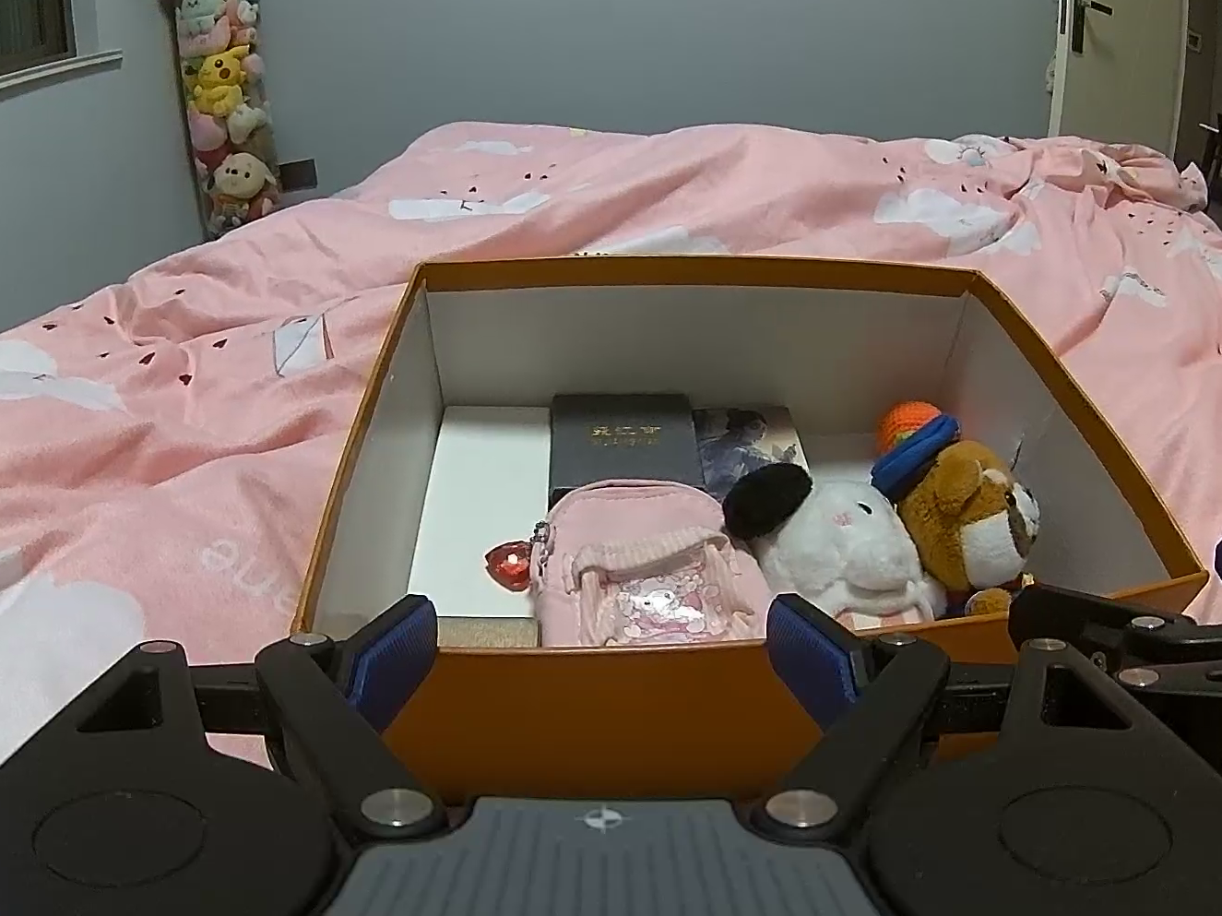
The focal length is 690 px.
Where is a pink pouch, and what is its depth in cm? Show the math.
Position in the image: (632, 561)
Edges: (531, 564), (754, 561)
Size in pixels = sqrt((754 - 531)^2 + (564 - 561)^2) = 223 px
True size ≈ 8.5 cm
Depth = focal length * true size / size in pixels = 690 * 8.5 / 223 = 26.3 cm
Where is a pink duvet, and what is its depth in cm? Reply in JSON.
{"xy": [119, 469], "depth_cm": 28.4}
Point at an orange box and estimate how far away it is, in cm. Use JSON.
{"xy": [442, 473], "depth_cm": 33.2}
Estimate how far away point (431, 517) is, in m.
0.31
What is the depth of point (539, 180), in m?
0.83
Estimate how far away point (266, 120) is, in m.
1.67
